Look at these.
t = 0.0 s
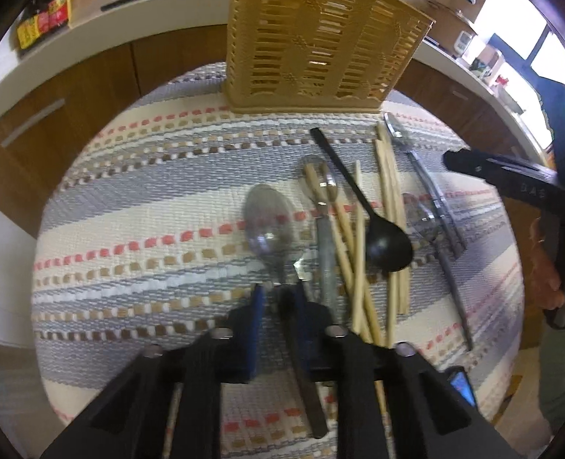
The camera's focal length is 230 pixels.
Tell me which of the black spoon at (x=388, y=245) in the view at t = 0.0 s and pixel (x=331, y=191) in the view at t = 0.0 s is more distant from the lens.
pixel (x=331, y=191) in the view at t = 0.0 s

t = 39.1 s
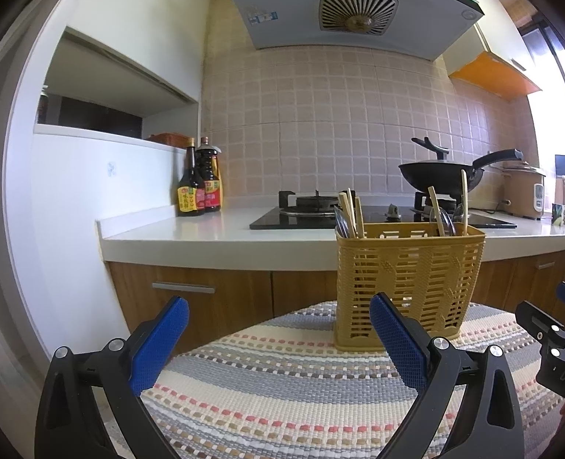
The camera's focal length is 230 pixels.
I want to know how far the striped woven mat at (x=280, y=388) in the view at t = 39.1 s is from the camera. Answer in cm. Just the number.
19.7

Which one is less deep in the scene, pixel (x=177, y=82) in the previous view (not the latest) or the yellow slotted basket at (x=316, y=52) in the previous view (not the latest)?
yellow slotted basket at (x=316, y=52) in the previous view (not the latest)

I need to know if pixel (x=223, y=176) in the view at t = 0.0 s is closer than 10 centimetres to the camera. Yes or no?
No

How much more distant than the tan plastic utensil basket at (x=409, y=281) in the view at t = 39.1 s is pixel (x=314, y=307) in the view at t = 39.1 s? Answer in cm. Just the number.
14.3

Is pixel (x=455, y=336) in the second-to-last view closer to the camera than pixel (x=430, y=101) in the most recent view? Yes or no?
Yes

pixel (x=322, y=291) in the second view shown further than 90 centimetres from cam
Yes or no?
No

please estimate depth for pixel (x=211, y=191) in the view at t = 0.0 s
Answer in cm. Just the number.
15.5

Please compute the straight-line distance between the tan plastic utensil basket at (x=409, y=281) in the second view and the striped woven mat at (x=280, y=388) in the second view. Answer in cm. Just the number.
17.8

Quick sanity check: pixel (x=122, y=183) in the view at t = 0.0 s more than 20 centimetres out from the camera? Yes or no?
No

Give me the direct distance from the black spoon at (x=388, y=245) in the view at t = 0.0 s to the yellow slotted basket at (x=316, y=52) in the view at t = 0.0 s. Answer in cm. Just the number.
16.5

